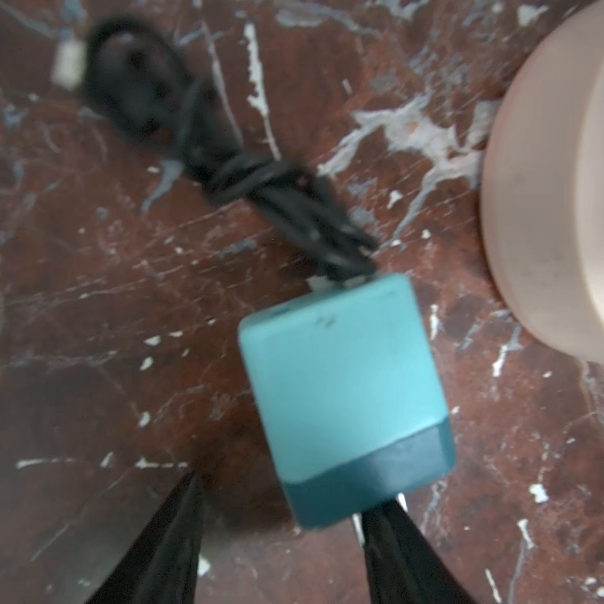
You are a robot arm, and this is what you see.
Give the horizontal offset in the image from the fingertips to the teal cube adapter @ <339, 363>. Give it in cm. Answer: right by 1.2 cm
